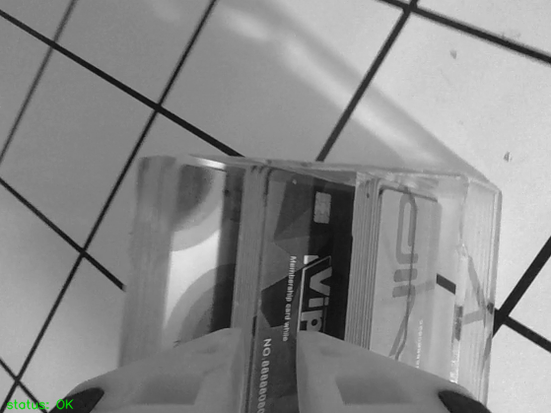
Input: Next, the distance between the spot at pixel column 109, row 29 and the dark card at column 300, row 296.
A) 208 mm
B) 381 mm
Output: A
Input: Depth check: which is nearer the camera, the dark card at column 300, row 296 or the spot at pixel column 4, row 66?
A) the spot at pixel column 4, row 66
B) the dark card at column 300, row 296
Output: B
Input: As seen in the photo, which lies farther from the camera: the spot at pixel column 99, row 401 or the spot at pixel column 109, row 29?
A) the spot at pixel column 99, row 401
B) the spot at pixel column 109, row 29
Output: B
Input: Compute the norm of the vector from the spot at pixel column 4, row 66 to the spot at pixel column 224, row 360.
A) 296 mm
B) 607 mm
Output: A
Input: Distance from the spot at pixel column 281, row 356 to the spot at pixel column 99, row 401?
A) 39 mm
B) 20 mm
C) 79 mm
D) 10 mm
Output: C
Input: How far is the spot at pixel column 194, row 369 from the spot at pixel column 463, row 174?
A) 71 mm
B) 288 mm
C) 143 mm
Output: C
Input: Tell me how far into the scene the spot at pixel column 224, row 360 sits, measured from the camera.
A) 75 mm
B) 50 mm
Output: A
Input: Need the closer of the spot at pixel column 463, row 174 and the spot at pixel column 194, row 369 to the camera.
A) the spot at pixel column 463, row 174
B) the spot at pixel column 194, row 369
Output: B
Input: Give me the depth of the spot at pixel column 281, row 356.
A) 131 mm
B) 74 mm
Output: A
